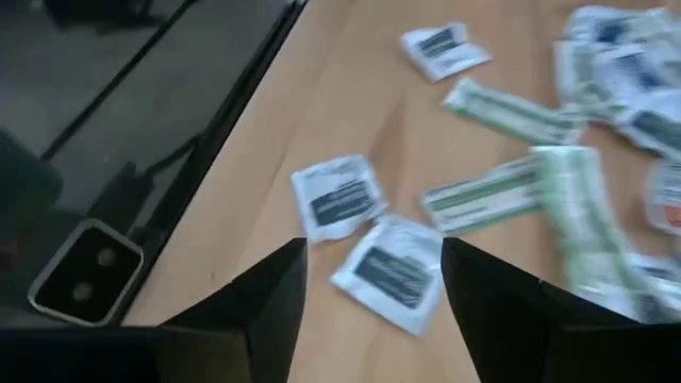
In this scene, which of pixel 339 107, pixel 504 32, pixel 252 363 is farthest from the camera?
pixel 504 32

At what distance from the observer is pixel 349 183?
21.7 centimetres

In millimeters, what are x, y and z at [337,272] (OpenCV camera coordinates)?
(-5, 45, 188)

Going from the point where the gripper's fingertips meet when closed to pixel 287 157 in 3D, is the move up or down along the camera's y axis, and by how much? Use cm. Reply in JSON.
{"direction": "up", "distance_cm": 4.2}

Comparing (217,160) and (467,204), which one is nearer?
(467,204)

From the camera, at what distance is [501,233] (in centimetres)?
18.9

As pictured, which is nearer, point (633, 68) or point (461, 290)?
point (461, 290)

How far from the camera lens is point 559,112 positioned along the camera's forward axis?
0.753 ft

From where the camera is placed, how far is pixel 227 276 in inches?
7.75

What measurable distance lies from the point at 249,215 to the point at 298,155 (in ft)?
0.179

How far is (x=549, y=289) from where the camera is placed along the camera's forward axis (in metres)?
0.069

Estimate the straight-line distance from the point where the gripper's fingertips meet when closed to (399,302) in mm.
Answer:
77

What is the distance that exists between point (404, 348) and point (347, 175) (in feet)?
0.349

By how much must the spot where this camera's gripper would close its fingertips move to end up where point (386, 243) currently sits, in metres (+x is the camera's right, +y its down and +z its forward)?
(0.012, 0.011, 0.085)

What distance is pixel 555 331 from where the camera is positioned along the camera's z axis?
0.185ft

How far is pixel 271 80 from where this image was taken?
0.296m

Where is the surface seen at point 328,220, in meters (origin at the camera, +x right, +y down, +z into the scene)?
(-0.011, 0.018, 0.207)

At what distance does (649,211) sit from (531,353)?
0.580ft

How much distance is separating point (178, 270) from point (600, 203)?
244 mm

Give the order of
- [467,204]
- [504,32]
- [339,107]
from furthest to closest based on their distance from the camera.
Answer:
[504,32]
[339,107]
[467,204]

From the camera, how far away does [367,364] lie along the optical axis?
0.161 m

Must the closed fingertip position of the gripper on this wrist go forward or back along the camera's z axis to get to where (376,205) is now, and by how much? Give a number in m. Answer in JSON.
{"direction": "forward", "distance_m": 0.098}

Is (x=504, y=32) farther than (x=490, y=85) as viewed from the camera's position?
Yes

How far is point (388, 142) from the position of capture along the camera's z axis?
0.783 feet

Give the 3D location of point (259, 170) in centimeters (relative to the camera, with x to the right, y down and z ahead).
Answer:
(-6.1, -1.4, 23.9)

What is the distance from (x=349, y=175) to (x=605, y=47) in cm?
21.9

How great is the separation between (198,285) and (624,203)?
24.3 centimetres
